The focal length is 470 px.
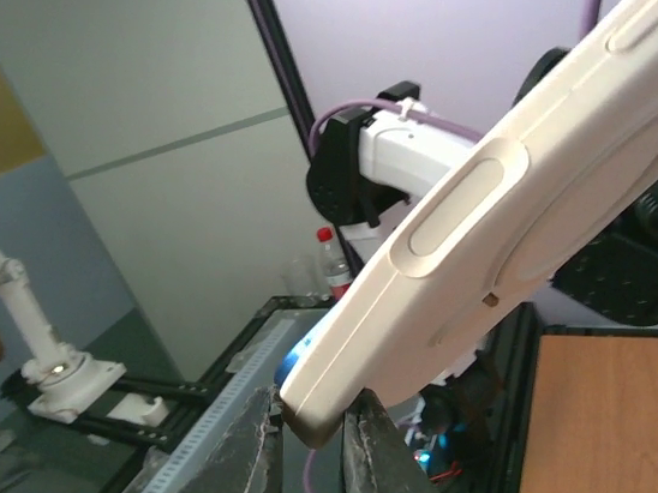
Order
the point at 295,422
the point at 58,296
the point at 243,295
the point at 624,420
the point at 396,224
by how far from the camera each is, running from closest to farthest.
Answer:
the point at 295,422 < the point at 396,224 < the point at 624,420 < the point at 243,295 < the point at 58,296

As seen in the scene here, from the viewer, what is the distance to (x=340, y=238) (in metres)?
0.905

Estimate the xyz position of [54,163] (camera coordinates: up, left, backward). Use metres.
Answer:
(0.253, 0.836, -1.390)

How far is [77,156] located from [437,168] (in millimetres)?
1274

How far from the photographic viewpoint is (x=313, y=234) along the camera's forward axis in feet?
3.502

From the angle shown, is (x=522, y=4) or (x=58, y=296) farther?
(x=58, y=296)

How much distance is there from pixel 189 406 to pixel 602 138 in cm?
89.5

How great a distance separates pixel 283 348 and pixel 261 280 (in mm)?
336

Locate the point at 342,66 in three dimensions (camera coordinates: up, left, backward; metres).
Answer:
(0.278, -0.021, -0.726)

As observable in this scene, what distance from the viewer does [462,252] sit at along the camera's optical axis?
83 millimetres

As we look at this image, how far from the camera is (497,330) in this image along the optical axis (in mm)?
763

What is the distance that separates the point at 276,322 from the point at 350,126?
2.314 feet

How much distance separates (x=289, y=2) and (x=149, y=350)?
4.664 feet

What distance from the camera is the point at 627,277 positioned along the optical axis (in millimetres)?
272

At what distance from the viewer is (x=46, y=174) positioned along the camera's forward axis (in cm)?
205.4

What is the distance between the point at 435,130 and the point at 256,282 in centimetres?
93.5

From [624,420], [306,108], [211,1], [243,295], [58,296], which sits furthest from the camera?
[58,296]

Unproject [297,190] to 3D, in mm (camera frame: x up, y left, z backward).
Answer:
(124, 71, -1036)

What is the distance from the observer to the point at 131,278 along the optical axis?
152.6cm

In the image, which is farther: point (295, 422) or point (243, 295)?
point (243, 295)

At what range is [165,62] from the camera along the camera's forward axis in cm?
101.2

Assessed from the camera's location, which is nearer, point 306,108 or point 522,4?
point 522,4

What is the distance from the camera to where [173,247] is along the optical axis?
1.337 meters
